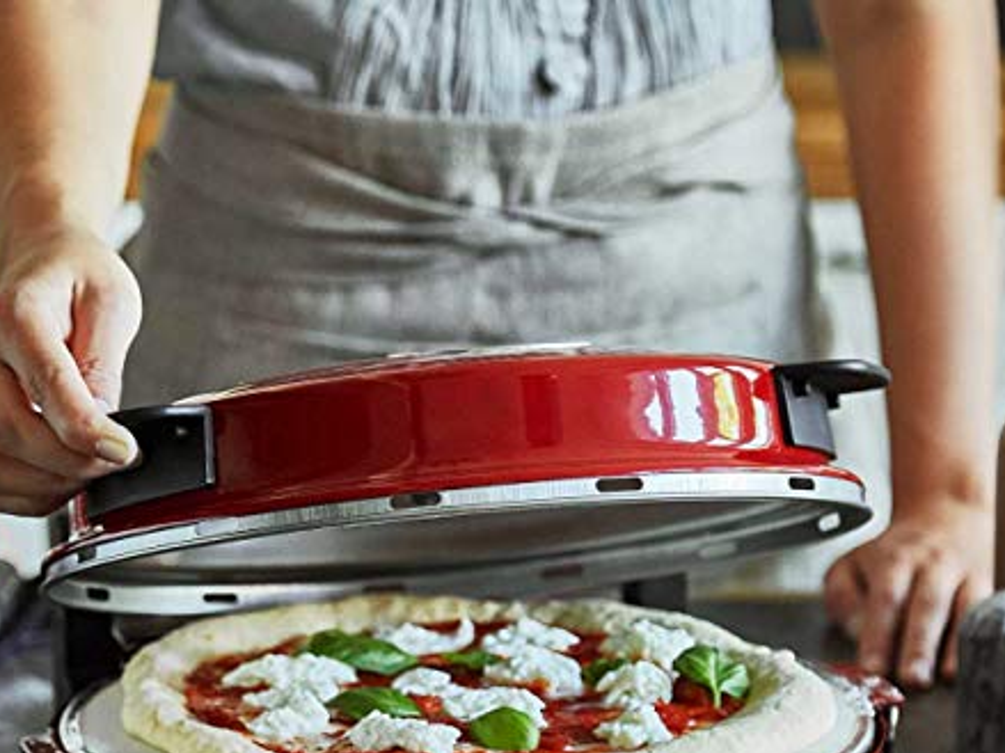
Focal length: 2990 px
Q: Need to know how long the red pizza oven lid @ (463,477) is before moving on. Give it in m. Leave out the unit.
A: 0.33
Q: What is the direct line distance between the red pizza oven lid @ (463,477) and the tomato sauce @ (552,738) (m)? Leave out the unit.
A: 0.13
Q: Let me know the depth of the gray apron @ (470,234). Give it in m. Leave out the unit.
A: 1.72
